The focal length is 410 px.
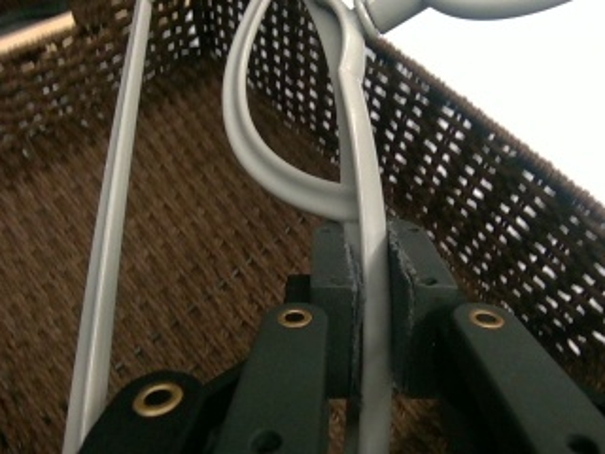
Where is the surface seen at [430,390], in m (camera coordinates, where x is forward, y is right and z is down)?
(0.077, 0.025, 0.031)

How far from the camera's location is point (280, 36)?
28.6 centimetres

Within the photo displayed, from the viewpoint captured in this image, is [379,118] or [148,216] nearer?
[379,118]

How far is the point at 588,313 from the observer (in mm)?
208

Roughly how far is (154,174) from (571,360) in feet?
1.011

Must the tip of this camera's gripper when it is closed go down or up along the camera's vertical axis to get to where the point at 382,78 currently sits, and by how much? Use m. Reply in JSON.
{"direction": "up", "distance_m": 0.091}

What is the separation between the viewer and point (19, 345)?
25.6cm

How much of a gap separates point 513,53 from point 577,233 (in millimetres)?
299

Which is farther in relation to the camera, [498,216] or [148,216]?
[148,216]

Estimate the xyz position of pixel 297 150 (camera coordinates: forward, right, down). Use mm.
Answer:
(323, -3, -60)

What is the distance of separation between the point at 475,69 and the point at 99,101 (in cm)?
34.1

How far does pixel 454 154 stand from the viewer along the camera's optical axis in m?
0.219

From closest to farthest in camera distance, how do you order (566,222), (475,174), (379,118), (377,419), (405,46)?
(377,419) < (566,222) < (475,174) < (379,118) < (405,46)

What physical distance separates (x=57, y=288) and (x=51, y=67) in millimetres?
152

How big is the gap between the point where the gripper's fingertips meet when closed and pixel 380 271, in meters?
0.019

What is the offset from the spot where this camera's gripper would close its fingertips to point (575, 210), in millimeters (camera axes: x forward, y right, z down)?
(68, 109, -15)

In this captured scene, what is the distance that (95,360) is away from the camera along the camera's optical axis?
0.299ft

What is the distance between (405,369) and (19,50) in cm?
31.6

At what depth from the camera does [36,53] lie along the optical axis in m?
0.283

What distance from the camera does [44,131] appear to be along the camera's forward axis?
0.323m

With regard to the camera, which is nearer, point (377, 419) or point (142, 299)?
point (377, 419)

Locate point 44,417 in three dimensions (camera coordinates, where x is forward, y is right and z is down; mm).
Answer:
(239, -145, 107)

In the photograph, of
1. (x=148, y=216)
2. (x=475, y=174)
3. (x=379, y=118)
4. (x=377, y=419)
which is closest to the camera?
(x=377, y=419)

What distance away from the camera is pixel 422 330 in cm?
7.5

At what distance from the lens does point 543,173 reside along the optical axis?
0.600ft

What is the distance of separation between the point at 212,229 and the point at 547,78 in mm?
356

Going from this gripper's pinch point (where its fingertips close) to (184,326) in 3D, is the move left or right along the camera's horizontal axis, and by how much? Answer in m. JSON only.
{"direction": "left", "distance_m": 0.091}
